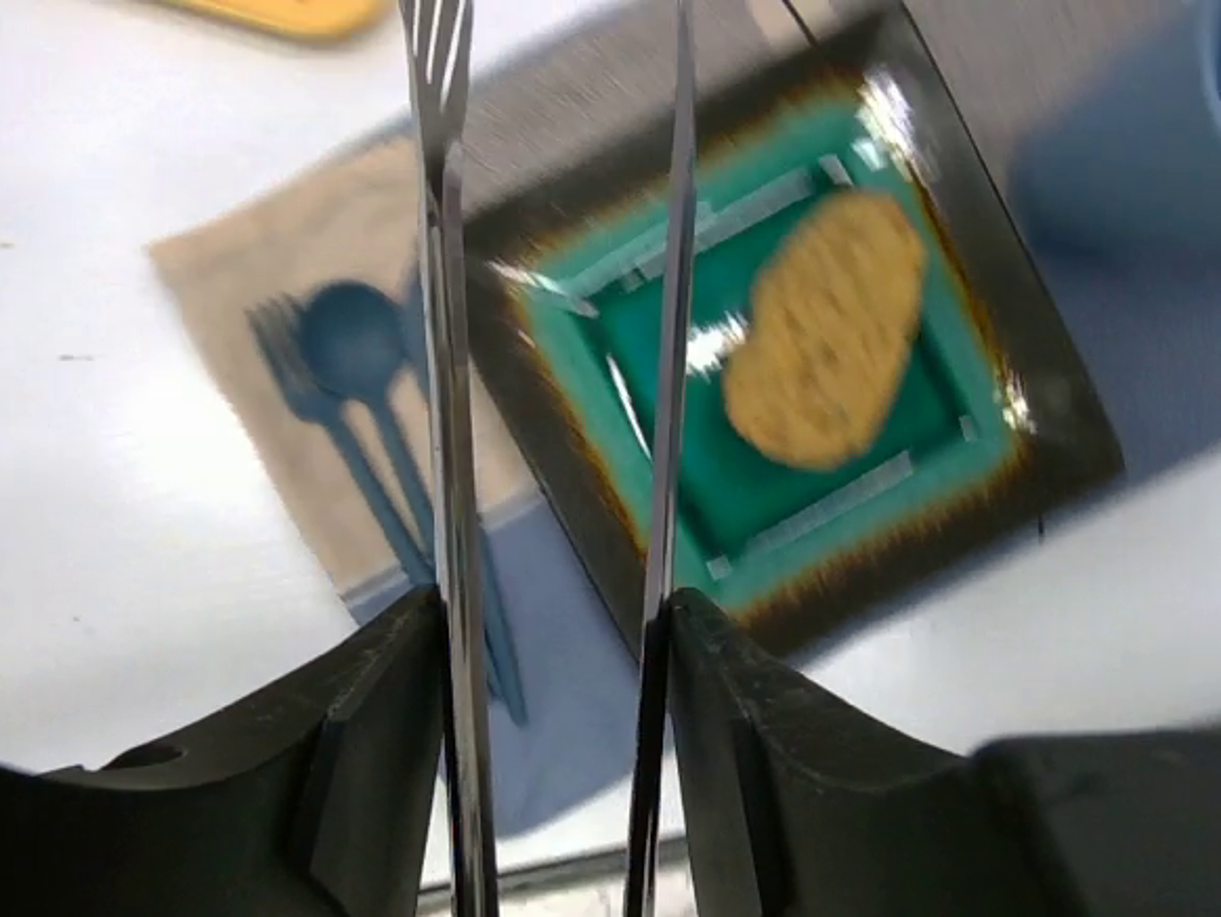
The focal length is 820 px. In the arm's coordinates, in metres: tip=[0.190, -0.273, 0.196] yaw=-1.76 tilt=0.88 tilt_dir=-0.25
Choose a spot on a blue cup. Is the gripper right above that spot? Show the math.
Blue cup: at (1146, 166)
Where the gripper would land: (545, 549)
Offset right in the picture ≈ 0.179 m
Offset up in the picture ≈ 0.118 m
Picture right, in the arm's axes = (cos(yaw), sin(yaw)) = (cos(-1.76), sin(-1.76)) = (-0.188, -0.982)
Picture up, in the arm's axes = (-sin(yaw), cos(yaw)) = (0.982, -0.188)
Move = offset right × picture right + offset up × picture up = 0.179 × (-0.188, -0.982) + 0.118 × (0.982, -0.188) = (0.082, -0.198) m
Target = tip + move = (0.190, -0.273) + (0.082, -0.198) = (0.272, -0.471) m
Distance to move = √(0.082² + (-0.198)²) = 0.214 m
Lined up (within 0.02 m)? 0.214 ≥ 0.02, so no
